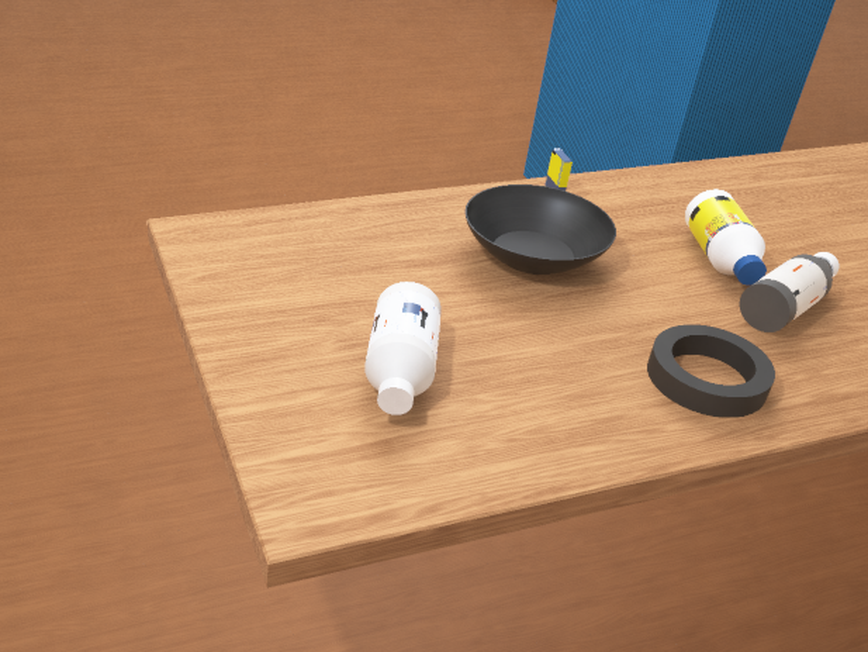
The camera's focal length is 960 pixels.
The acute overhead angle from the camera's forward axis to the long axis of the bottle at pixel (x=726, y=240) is 11 deg.
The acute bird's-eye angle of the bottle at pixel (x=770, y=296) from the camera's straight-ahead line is 38 deg.
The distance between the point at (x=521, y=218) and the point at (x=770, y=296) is 28 cm.
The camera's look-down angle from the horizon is 35 deg.
